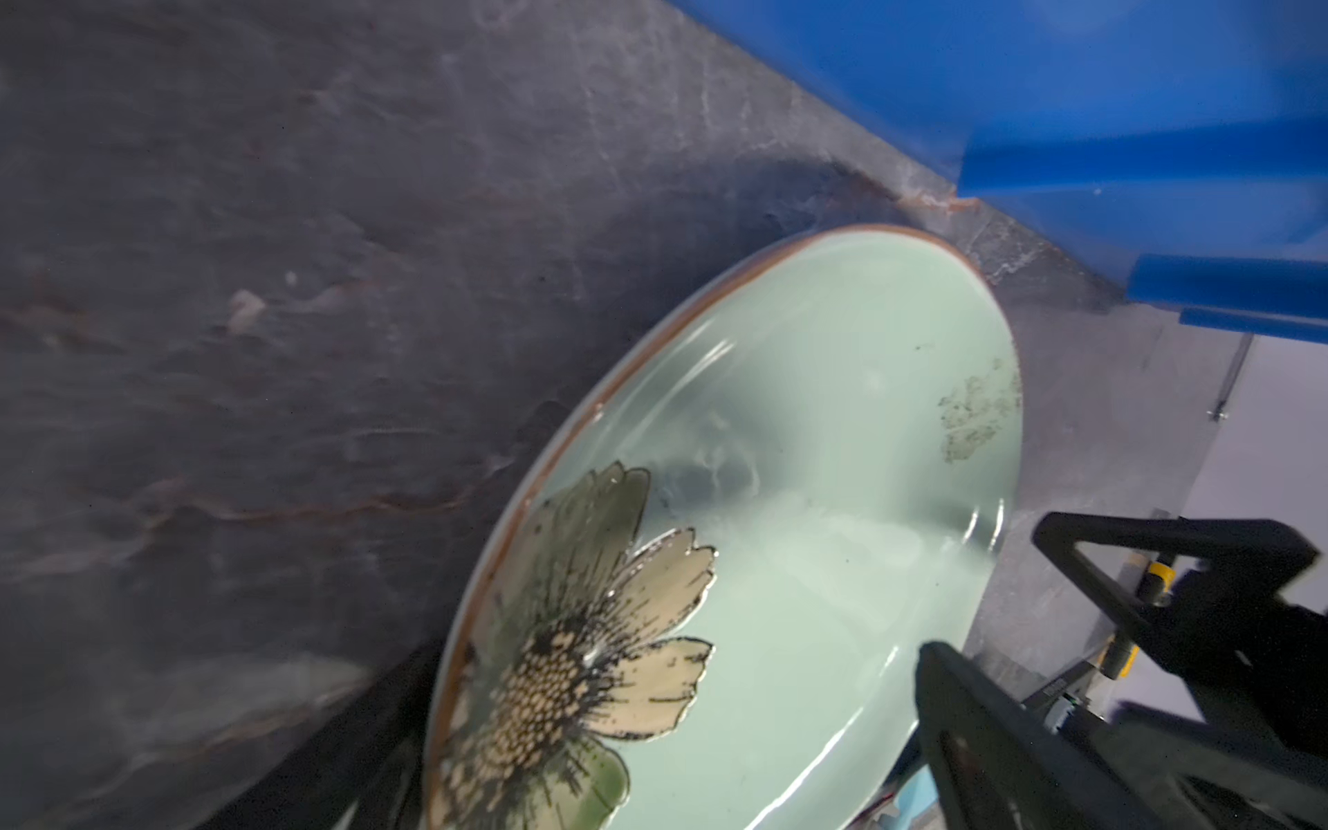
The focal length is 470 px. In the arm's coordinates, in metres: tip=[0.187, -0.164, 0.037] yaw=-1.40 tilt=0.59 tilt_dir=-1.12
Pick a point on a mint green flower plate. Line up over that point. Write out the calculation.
Mint green flower plate: at (754, 520)
Spot straight below the gripper: (625, 619)
Error right in the image ≈ 0.040 m
Error up in the image ≈ 0.011 m
Image right, in the arm's axes = (cos(yaw), sin(yaw)) = (cos(-1.40), sin(-1.40)) = (0.170, -0.985)
Image up, in the arm's axes = (-sin(yaw), cos(yaw)) = (0.985, 0.170)
Move = error right * image right + error up * image up = 0.040 * (0.170, -0.985) + 0.011 * (0.985, 0.170) = (0.018, -0.038) m
New position = tip + move = (0.187, -0.164) + (0.018, -0.038) = (0.205, -0.202) m
Length of the move = sqrt(0.018^2 + (-0.038)^2) = 0.042 m
Lined up already (within 0.02 m)? 0.042 >= 0.02, so no
